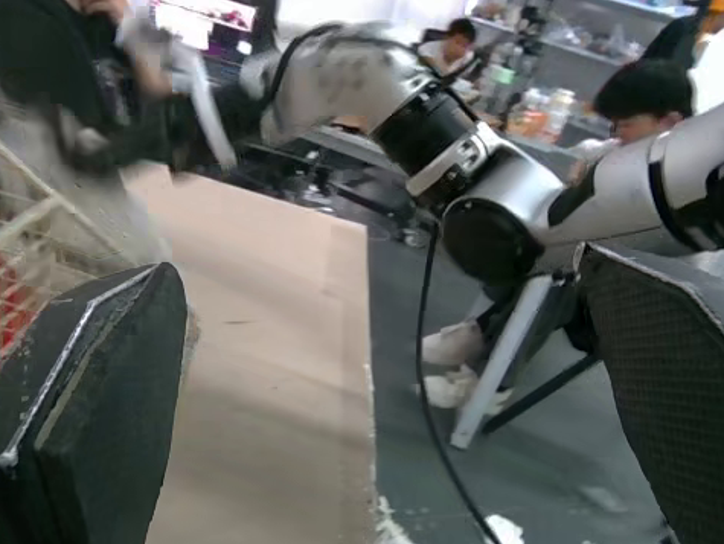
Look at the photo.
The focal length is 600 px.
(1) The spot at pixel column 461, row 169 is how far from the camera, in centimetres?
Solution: The picture puts the spot at pixel column 461, row 169 at a depth of 37.4 centimetres.
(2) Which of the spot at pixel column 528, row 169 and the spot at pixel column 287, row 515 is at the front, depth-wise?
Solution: Looking at the spot at pixel column 528, row 169 and the spot at pixel column 287, row 515, the camera sits closer to the spot at pixel column 287, row 515.
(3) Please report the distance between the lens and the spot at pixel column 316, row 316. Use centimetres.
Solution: The spot at pixel column 316, row 316 is at a depth of 48.5 centimetres.
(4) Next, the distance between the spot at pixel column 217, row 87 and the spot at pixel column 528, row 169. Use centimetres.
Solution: A straight line from the spot at pixel column 217, row 87 to the spot at pixel column 528, row 169 would be 20.5 centimetres long.
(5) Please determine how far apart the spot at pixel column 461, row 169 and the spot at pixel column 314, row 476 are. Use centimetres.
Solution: A string stretched from the spot at pixel column 461, row 169 to the spot at pixel column 314, row 476 would measure 19.8 centimetres.
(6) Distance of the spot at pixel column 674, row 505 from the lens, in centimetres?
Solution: Looking through the camera, the spot at pixel column 674, row 505 is about 8.1 centimetres away.
